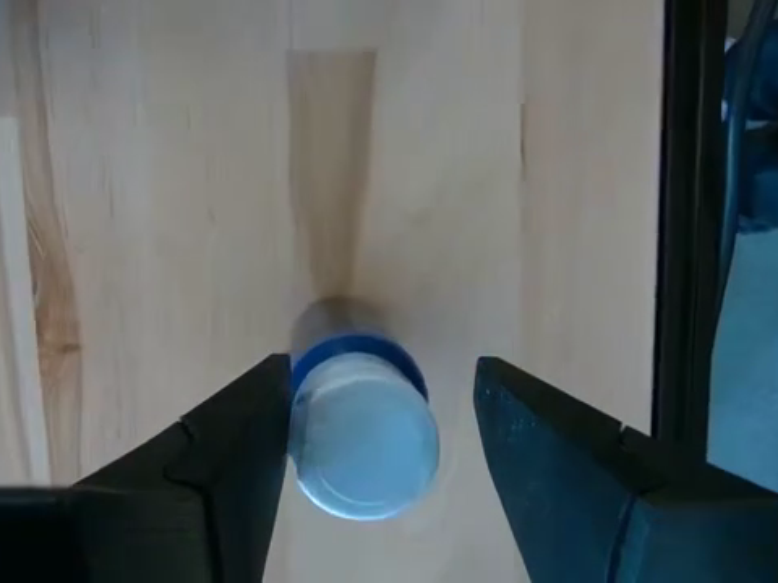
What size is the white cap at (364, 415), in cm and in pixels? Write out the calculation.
Actual size: about 3.0 cm
Endpoints: (364, 355), (364, 519)
Apparent size = 519 - 355 = 164 px
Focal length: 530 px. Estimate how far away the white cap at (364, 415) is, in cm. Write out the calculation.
Depth = focal length * actual size / apparent size = 530 * 3.0 / 164 = 9.7 cm
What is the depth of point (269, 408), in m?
0.084
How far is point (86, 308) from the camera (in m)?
0.189
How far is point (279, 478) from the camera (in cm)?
9.5
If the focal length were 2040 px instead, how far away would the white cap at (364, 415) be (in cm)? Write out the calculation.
Depth = focal length * actual size / apparent size = 2040 * 3.0 / 164 = 37.3 cm
